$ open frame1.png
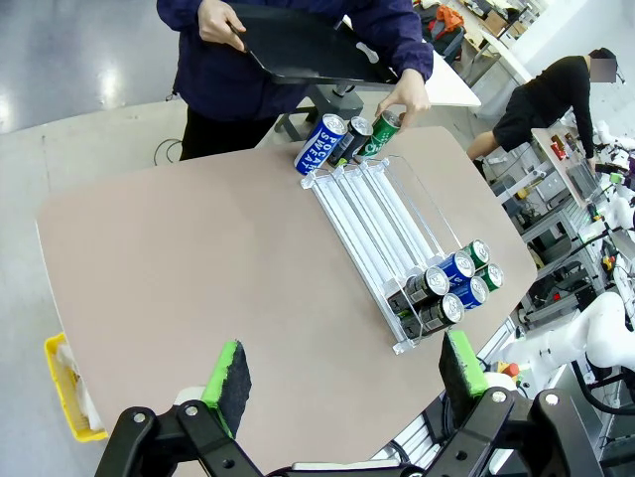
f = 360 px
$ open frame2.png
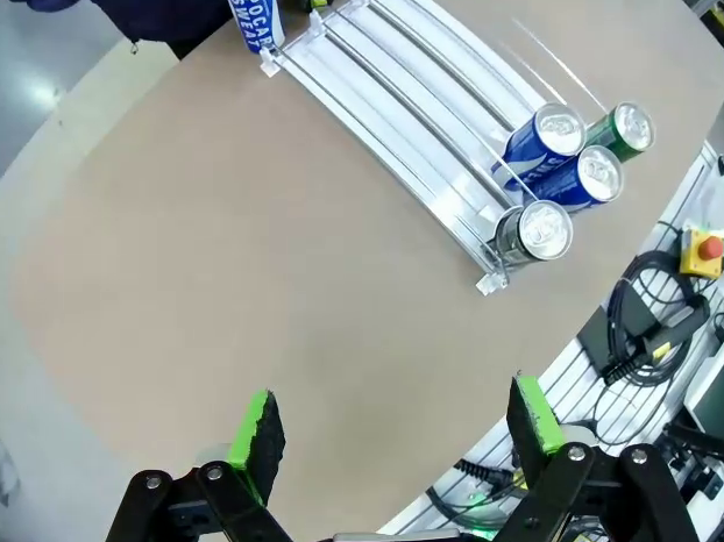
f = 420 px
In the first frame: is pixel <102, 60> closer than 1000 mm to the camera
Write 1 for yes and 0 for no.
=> 0
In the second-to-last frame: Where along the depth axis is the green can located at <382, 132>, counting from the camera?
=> 734 mm
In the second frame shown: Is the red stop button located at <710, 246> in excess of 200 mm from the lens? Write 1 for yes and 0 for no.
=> 1
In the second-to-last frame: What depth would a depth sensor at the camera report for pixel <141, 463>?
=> 85 mm
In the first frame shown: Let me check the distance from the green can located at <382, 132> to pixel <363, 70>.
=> 159 mm
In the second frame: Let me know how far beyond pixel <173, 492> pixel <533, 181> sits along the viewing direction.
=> 307 mm
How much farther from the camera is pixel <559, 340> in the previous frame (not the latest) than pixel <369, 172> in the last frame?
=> 350 mm
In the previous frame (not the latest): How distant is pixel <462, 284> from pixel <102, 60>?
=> 2232 mm
